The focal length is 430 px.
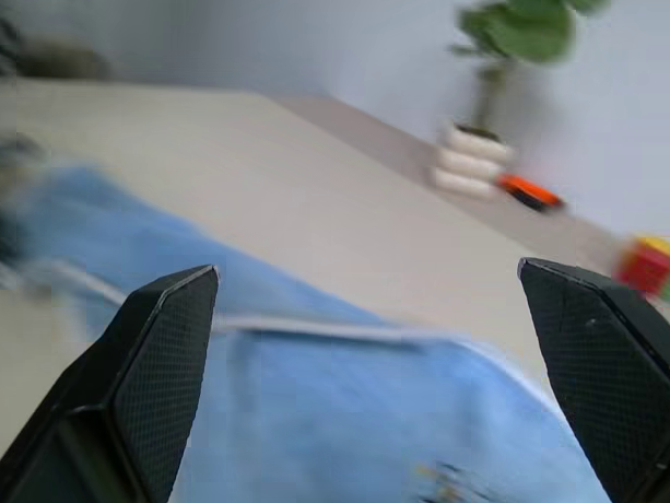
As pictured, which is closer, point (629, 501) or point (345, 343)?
point (629, 501)

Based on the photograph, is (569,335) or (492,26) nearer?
(569,335)

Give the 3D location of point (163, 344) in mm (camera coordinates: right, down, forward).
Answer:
(-28, 15, 70)

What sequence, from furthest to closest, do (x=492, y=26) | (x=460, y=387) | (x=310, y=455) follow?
(x=492, y=26) → (x=460, y=387) → (x=310, y=455)

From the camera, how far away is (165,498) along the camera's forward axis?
68mm

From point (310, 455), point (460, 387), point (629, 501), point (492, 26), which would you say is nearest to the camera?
point (629, 501)

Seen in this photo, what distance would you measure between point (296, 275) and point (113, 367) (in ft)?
0.907

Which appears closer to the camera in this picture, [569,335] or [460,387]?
[569,335]

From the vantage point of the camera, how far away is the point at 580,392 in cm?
7.8

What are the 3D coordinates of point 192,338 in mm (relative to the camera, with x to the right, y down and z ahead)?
(-28, 17, 84)

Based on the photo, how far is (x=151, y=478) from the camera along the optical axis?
0.211ft

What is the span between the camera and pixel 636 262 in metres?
0.460

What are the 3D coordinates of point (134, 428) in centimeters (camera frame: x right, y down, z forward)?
(-2.9, 2.5, 6.1)

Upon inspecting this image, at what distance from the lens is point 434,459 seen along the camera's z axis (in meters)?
0.216

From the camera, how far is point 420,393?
256 mm

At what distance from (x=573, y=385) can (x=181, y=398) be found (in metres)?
0.072

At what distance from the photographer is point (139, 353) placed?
0.063m

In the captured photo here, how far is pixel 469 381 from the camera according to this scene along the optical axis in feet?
0.901

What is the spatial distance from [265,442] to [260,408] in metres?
0.018

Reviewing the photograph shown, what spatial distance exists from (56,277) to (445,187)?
49.6 centimetres

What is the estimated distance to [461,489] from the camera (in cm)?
20.6

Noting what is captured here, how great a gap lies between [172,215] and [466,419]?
0.271 meters

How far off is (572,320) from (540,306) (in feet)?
0.040
